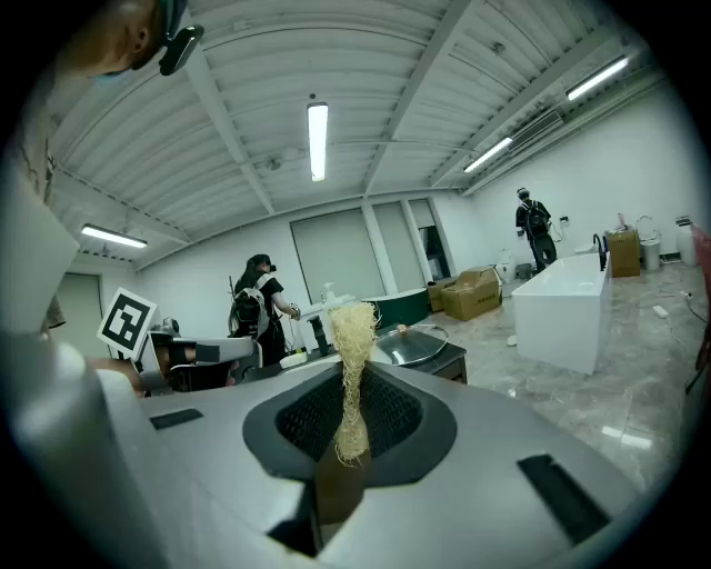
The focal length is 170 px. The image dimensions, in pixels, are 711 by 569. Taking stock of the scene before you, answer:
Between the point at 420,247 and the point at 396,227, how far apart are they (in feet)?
2.35

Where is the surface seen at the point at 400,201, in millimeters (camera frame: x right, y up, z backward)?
(1095, 1906, -3700)

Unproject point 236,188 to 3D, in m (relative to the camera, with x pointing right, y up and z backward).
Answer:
(-1.817, 1.441, -2.079)

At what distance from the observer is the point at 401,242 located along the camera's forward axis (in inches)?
144.89

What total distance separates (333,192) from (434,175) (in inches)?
93.67

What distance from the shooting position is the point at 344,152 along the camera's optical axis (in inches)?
86.12

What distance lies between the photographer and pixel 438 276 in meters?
4.04

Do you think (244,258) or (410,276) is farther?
(410,276)

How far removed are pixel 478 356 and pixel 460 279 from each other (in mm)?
1618

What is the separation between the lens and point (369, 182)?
9.572 feet

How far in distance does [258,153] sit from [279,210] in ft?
4.38

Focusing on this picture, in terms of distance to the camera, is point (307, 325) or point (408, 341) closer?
point (408, 341)

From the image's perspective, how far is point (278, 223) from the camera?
3.14 metres

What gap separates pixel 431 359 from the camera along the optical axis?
448 mm

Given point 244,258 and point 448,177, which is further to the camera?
point 448,177

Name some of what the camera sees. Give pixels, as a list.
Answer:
- yellow fibre scrubber [351,332]

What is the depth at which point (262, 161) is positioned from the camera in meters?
1.83

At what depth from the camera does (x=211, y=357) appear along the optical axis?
0.448ft
